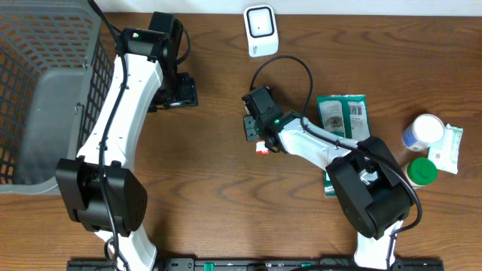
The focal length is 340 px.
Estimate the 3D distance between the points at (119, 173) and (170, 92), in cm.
27.3
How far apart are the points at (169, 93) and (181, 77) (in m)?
0.063
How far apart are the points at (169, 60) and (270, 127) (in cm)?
24.2
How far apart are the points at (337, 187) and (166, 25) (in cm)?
39.8
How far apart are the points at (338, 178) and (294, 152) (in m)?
0.179
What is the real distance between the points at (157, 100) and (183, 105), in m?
0.053
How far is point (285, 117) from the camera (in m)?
0.696
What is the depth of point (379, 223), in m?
0.490
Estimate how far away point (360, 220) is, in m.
0.503
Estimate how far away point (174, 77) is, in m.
0.649
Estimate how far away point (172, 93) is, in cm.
67.9
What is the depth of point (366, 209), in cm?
48.7
